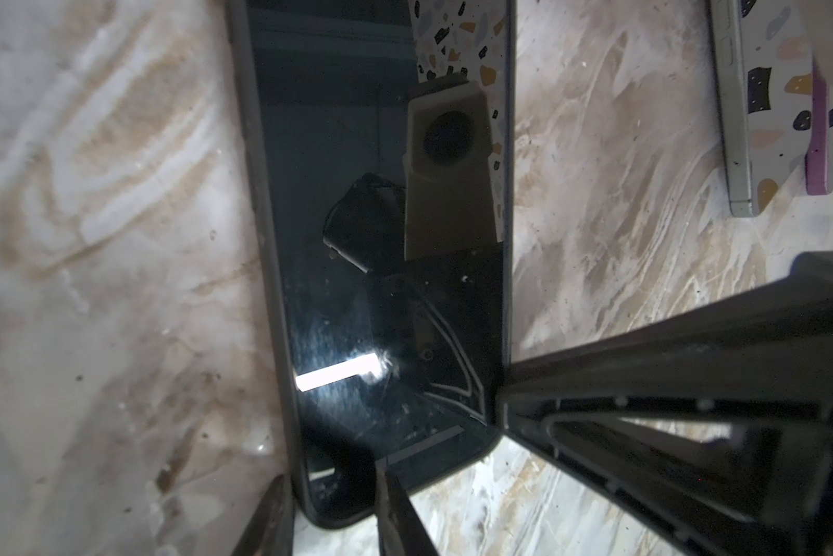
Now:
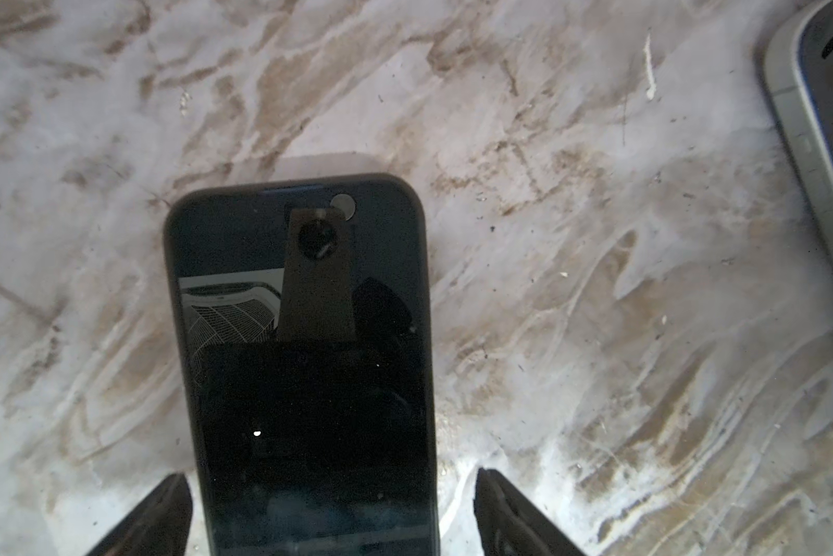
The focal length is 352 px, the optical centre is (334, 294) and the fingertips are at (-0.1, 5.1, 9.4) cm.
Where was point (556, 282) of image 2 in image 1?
[578, 71]
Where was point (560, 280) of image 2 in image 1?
[581, 70]
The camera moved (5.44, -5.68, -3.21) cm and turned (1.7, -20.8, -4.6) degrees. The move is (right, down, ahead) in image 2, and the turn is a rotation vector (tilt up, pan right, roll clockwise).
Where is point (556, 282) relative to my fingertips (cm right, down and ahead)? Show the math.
In image 1: (578, 71)
Lens distortion: small
Without the rotation = (578, 71) rotated by (-1.7, 20.8, 4.6) degrees = (865, 23)
Disparity in x = 865 − 556 = 309 px
Pixels from centre = 865 − 334 = 531 px
Depth = (focal length × move right − pixels from centre × move ahead) / disparity = (352 × 5.44 − 531 × (-3.21)) / 309 = (1914.88 − (-1704.51)) / 309 = 3619.39 / 309 = 11.7 cm
Right of the camera = (x − centre x) × depth / focal length = (556 − 334) × 11.7 / 352 = 7.4 cm
Down from the camera = (y − centre y) × depth / focal length = (282 − 294) × 11.7 / 352 = -0.4 cm
From the fingertips = (right, down, depth) − fingertips = (7.4, -0.4, 11.7) − (-0.1, 5.1, 9.4) = (7.5, -5.5, 2.3) cm
If I closed now, would that point be between the fingertips? no
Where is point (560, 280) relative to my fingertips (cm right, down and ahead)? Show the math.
In image 1: (581, 70)
Lens distortion: small
Without the rotation = (581, 70) rotated by (-1.7, 20.8, 4.6) degrees = (872, 20)
Disparity in x = 872 − 560 = 312 px
Pixels from centre = 872 − 334 = 538 px
Depth = (focal length × move right − pixels from centre × move ahead) / disparity = (352 × 5.44 − 538 × (-3.21)) / 312 = (1914.88 − (-1726.98)) / 312 = 3641.86 / 312 = 11.7 cm
Right of the camera = (x − centre x) × depth / focal length = (560 − 334) × 11.7 / 352 = 7.5 cm
Down from the camera = (y − centre y) × depth / focal length = (280 − 294) × 11.7 / 352 = -0.5 cm
From the fingertips = (right, down, depth) − fingertips = (7.5, -0.5, 11.7) − (-0.1, 5.1, 9.4) = (7.6, -5.6, 2.3) cm
If I closed now, would that point be between the fingertips? no
